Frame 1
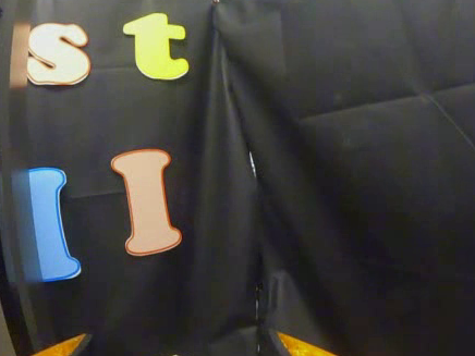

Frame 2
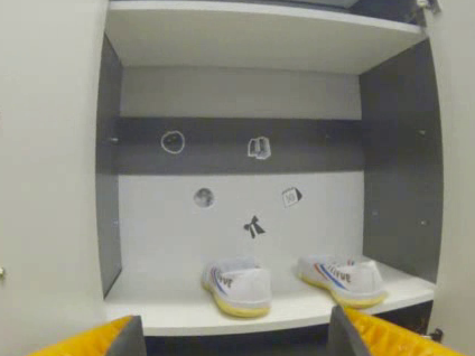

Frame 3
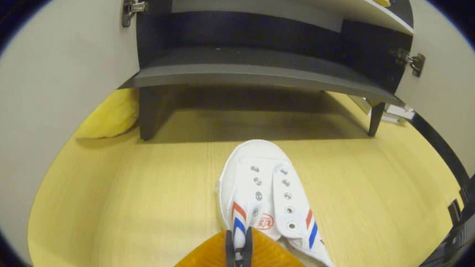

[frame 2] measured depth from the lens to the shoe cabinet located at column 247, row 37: 56.3 cm
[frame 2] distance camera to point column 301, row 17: 47.9 cm
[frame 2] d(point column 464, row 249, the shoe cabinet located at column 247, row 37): 52.1 cm
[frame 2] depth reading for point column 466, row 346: 40.6 cm
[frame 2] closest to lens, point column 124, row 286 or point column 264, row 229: point column 124, row 286
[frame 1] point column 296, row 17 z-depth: 81.2 cm
